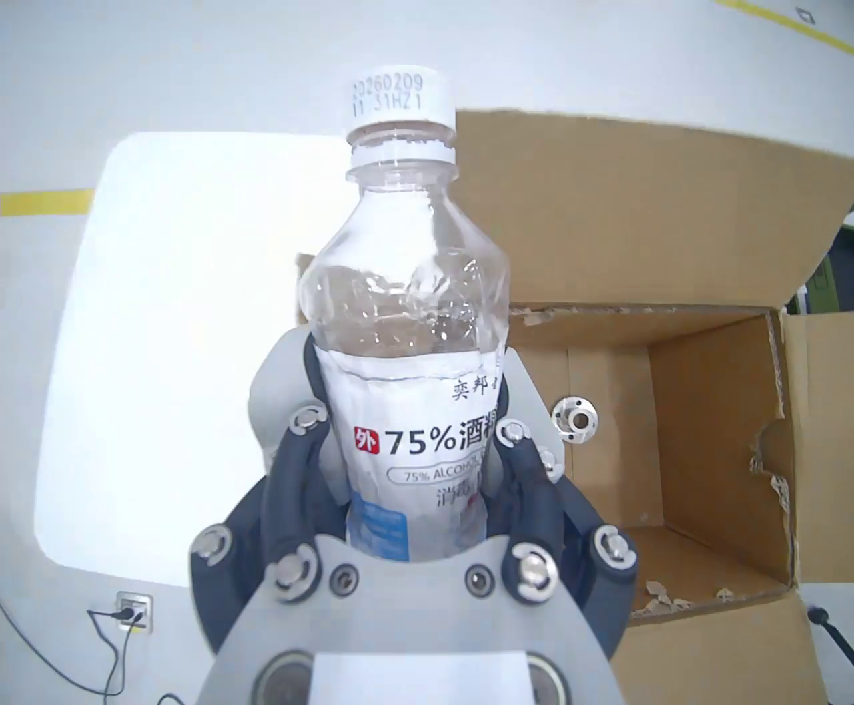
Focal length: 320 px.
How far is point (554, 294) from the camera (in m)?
0.243
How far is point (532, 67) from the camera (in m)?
0.495
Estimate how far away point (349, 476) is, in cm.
10.1
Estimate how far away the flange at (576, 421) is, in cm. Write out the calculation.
True span ~ 5.9 cm
Endpoints: (564, 397), (587, 441)
Span in the image = sqrt((587 - 564)**2 + (441 - 397)**2) = 50 px
Depth = focal length * true span / span in the image = 320 * 5.9 / 50 = 37.8 cm
